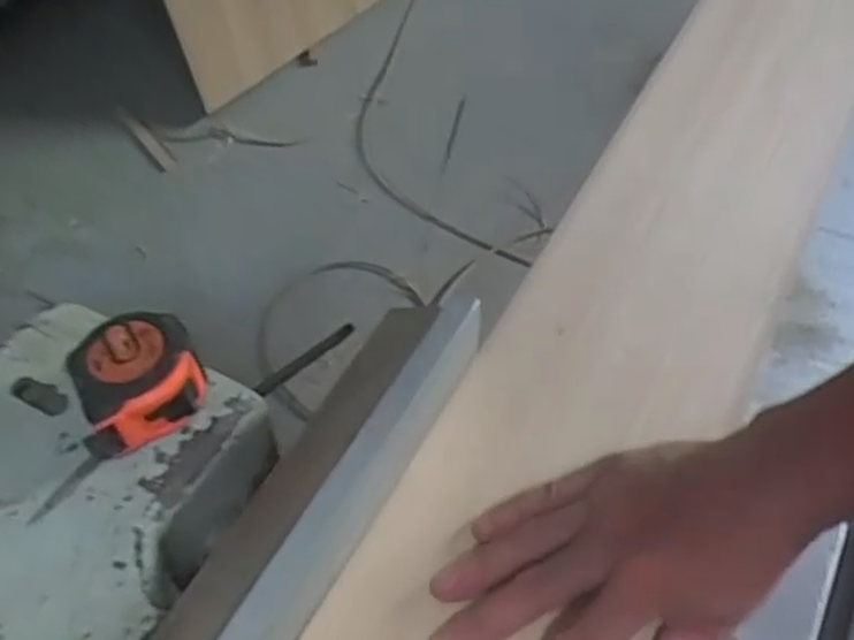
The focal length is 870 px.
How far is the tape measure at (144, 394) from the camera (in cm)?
46.6
